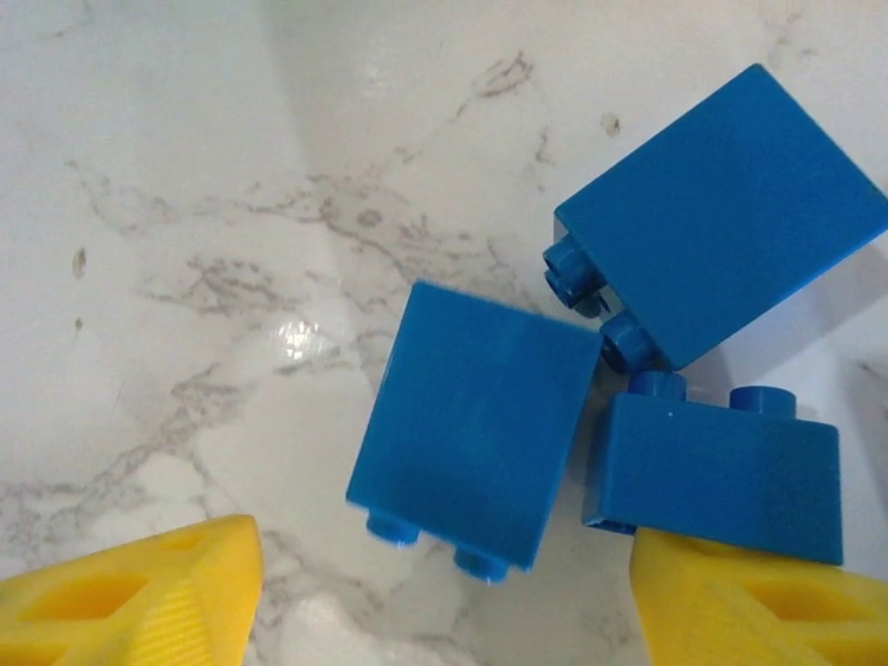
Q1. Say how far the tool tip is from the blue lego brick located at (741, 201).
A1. about 7.3 cm

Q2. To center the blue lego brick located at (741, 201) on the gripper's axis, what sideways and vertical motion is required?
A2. right: 4.4 cm, up: 5.6 cm

